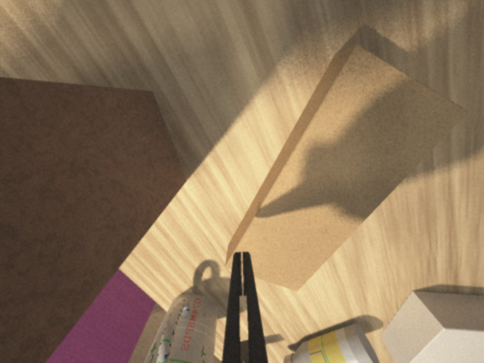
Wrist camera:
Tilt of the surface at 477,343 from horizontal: 0 deg
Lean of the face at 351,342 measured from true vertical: 5 deg
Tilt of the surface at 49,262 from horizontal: 90 deg
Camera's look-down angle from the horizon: 65 deg
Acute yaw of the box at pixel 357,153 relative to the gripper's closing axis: 65 deg
